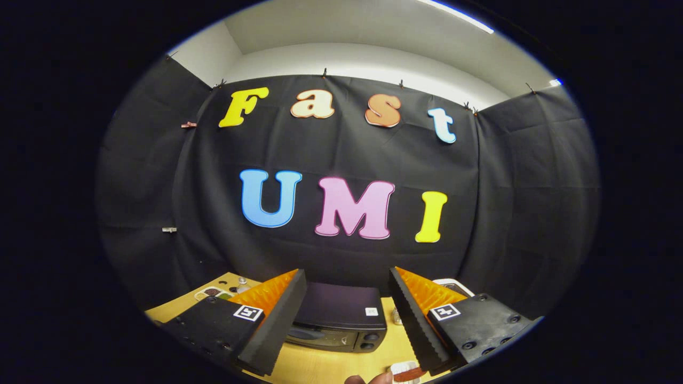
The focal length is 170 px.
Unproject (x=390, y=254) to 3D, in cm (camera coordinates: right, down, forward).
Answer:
(21.0, 30.6, 78.2)

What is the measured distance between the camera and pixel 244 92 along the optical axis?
2.555ft

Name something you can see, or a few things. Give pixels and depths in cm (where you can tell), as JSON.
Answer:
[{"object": "wooden table", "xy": [315, 365]}, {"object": "black toaster oven", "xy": [341, 318], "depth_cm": 30.5}]

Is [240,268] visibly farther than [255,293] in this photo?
Yes

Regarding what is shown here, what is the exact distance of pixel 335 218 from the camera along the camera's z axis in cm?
78.8

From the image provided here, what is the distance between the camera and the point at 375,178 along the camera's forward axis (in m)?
0.80

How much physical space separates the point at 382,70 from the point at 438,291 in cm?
136.7

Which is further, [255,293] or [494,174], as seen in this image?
[494,174]

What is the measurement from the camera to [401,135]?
2.691ft

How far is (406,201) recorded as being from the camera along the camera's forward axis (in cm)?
80.2

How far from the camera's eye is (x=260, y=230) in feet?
2.55

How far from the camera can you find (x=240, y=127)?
0.78m

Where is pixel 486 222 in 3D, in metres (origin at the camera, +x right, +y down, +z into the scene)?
(0.814, 0.158, 0.775)

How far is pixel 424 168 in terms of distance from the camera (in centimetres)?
81.6

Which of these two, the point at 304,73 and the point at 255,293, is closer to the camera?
the point at 255,293

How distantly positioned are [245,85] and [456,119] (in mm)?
1431

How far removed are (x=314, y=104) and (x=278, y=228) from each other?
76.0cm

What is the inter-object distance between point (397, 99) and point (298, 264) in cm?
116.0
